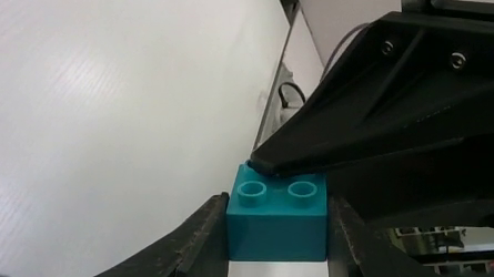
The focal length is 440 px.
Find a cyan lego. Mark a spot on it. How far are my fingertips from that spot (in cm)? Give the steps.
Where the fingertips would meet: pixel (277, 205), depth ≈ 14.9 cm
Cyan lego: pixel (276, 218), depth ≈ 12.9 cm
Forward = object depth − fingertip depth = 12.9 − 14.9 = -2.0 cm
Right of the fingertips ≈ 0.1 cm
Down from the fingertips ≈ 0.2 cm
Straight-line distance = √(forward² + right² + down²) = √((-2.0)² + 0.1² + 0.2²) = 2.0 cm
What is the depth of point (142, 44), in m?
0.424
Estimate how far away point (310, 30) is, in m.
0.943
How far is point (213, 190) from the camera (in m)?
0.503
